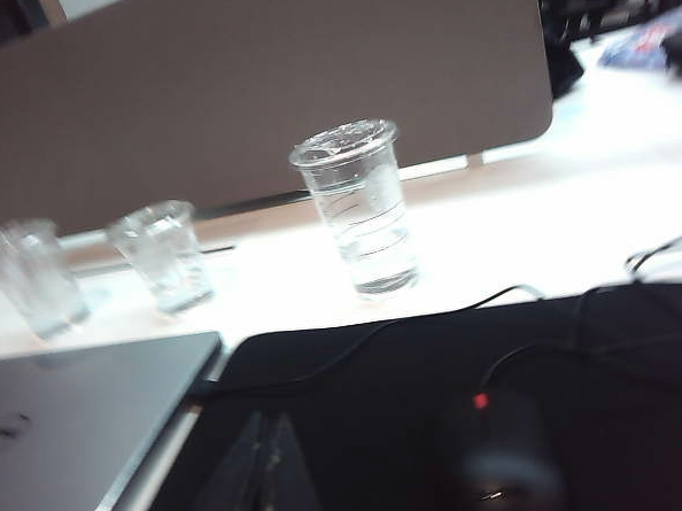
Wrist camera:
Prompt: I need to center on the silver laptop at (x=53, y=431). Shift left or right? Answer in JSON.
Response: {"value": "left"}

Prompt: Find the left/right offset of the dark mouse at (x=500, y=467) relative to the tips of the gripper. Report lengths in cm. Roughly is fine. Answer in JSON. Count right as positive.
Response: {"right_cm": 9}

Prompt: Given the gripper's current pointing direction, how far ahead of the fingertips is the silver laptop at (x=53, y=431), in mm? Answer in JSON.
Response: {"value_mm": 211}

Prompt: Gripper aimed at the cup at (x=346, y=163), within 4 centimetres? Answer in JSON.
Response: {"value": false}

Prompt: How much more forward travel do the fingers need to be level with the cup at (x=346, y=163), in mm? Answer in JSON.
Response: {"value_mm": 321}

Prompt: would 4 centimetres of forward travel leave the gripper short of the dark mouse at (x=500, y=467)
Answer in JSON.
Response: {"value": true}

